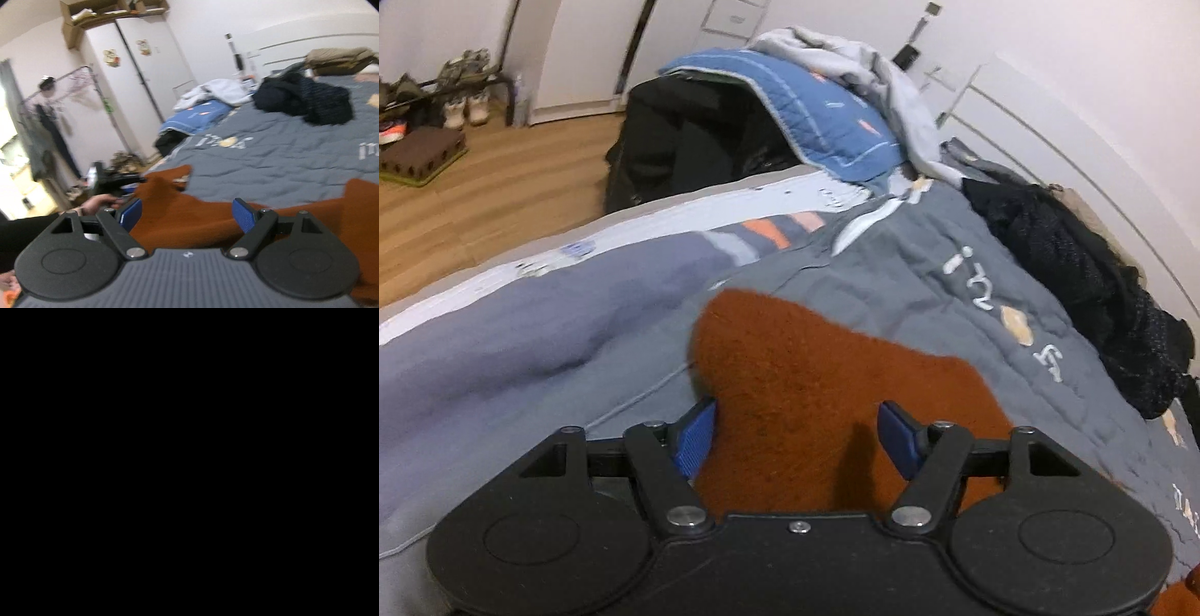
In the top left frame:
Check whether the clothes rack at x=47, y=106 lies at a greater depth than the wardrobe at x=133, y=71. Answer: No
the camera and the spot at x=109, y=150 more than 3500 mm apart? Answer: No
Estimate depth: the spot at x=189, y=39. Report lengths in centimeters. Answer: 192.0 cm
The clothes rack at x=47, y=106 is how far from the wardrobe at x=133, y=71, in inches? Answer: 40.8 in
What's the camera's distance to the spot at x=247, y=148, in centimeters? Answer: 52.3 cm
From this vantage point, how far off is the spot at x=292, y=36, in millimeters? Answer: 1070 mm
